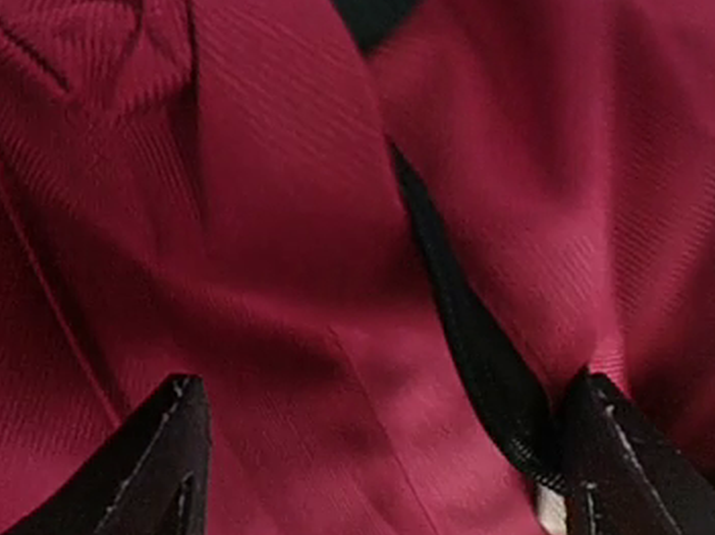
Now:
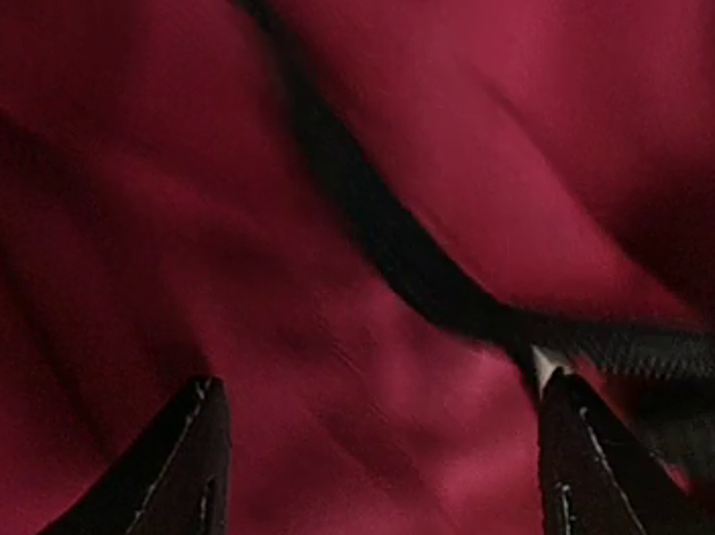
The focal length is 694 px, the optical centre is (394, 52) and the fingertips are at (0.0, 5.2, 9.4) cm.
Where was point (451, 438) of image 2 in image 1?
[475, 513]
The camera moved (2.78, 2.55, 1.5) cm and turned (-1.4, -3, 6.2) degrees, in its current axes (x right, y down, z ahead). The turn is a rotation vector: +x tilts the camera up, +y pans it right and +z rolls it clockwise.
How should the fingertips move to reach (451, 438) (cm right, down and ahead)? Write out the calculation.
Match in image 1: (475, 513)
Lens distortion: too large to triangulate
Depth by eye ~ 11.2 cm
Right of the camera ~ 1.0 cm
Down from the camera ~ 7.0 cm
From the fingertips = (right, down, depth) - fingertips = (1.0, 7.0, 11.2) - (0.0, 5.2, 9.4) = (1.0, 1.8, 1.8) cm
Between the fingers? no
